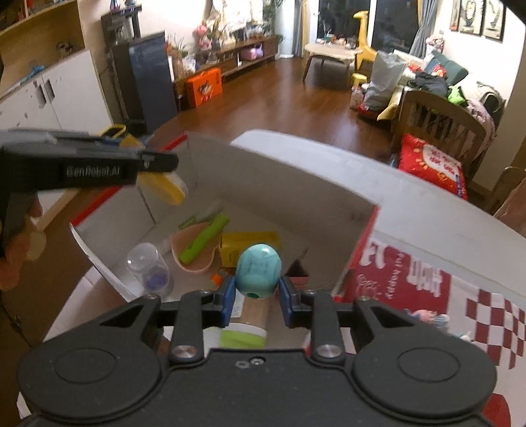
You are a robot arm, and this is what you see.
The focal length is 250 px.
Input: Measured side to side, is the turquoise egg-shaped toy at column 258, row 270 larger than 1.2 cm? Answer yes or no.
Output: yes
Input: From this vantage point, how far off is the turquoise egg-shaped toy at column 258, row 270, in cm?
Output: 12.5
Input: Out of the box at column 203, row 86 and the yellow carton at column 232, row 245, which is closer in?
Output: yellow carton
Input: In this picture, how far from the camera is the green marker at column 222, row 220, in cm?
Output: 31.3
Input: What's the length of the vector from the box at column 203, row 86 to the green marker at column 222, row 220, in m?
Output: 2.375
